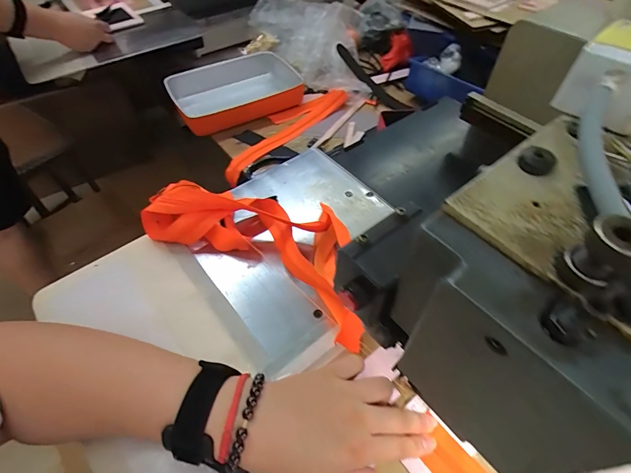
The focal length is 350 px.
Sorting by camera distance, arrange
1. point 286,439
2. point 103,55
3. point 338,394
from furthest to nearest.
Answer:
point 103,55 → point 338,394 → point 286,439

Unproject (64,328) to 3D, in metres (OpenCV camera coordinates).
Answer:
(-0.219, 0.080, 0.305)

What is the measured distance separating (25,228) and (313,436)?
48.54 inches

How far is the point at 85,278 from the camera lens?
0.405 meters

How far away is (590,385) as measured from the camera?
0.373ft

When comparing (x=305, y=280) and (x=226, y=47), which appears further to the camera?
(x=226, y=47)

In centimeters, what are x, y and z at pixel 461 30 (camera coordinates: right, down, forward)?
(30.5, -43.0, 73.1)

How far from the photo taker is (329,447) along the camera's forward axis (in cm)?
24.7

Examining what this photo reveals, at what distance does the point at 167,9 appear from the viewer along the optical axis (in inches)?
36.41

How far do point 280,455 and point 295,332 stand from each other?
142 millimetres

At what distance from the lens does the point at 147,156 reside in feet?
5.381

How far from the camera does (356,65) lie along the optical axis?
0.852 metres

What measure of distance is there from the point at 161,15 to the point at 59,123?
76.8 cm

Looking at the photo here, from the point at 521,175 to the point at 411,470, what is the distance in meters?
0.254

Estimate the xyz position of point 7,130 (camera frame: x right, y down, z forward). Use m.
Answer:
(-0.816, -0.281, 0.927)

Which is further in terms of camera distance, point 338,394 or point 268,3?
point 268,3

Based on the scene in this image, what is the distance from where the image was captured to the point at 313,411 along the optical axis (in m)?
0.253

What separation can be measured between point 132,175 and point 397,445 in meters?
1.718

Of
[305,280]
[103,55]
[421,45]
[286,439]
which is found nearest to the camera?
[286,439]

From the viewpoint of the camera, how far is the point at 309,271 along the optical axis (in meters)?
0.372

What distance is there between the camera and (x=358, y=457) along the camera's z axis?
0.257 m

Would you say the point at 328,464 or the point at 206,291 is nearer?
the point at 328,464

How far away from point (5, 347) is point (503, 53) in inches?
27.92
